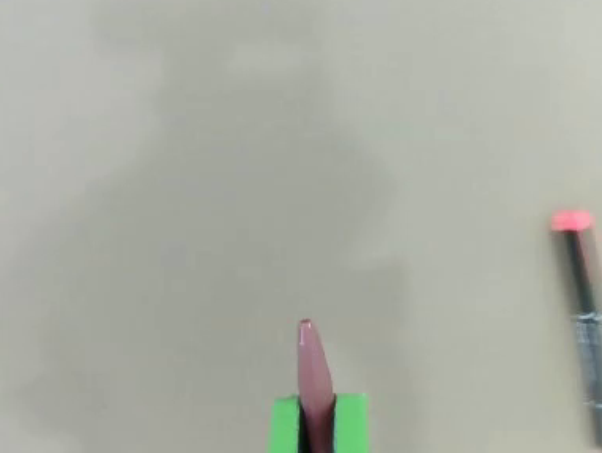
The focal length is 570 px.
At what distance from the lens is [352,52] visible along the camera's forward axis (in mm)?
205

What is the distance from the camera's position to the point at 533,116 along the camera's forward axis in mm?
217

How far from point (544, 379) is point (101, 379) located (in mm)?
198

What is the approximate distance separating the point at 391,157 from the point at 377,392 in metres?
0.099

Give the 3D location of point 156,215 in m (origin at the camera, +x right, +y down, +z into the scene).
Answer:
(-0.054, -0.005, 0.209)

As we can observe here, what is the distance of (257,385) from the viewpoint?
0.228 meters

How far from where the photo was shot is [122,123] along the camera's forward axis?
0.660 feet

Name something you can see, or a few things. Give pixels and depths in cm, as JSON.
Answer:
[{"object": "reddish-pink pen", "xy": [308, 360], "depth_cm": 14.9}]

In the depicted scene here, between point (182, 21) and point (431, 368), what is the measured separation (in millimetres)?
172

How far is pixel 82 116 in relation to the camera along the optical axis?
19.9 centimetres

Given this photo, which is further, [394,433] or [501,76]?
[394,433]

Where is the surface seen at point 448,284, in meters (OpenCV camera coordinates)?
(0.060, 0.023, 0.228)

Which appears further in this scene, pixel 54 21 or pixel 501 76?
pixel 501 76

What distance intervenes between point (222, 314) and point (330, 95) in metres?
0.093

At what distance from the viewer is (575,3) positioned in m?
0.208

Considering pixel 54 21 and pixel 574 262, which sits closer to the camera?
pixel 54 21

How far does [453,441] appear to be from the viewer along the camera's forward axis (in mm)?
245

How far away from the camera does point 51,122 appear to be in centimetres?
19.8
